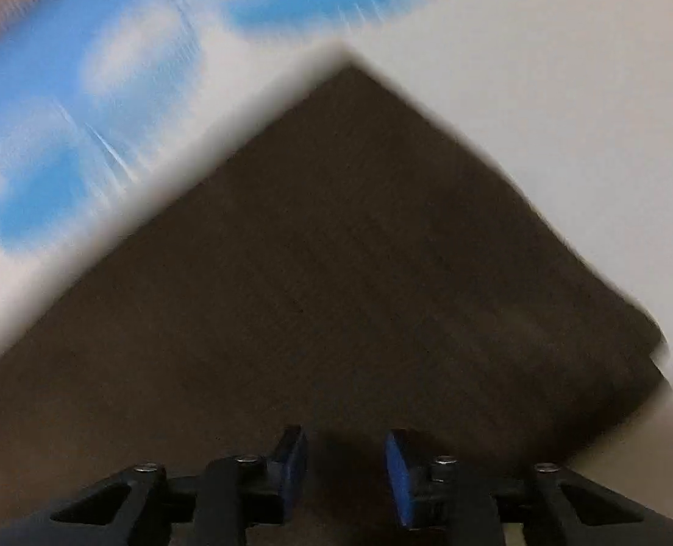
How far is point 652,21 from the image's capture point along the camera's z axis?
0.268 metres

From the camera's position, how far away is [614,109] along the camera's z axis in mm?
237

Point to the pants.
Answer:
(352, 265)

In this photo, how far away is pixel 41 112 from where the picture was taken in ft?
1.399

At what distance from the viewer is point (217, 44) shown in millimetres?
366

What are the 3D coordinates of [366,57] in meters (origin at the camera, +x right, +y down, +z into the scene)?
(0.020, -0.156, 0.302)

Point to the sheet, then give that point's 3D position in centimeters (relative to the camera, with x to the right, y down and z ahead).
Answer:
(594,136), at (15.0, -8.5, 23.1)

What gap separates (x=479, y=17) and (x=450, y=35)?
34 mm

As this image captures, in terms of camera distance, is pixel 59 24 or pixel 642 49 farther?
pixel 59 24

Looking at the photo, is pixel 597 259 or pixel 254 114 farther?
pixel 254 114

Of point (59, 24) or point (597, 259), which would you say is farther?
point (59, 24)

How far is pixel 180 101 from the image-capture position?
337mm

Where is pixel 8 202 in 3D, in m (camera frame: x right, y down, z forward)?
(-0.323, -0.081, 0.363)

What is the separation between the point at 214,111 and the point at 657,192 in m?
0.297

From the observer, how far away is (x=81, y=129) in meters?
0.372

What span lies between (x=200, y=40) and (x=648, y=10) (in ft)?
1.315

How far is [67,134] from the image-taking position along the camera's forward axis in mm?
378

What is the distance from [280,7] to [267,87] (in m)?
0.125

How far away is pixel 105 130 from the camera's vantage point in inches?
13.99
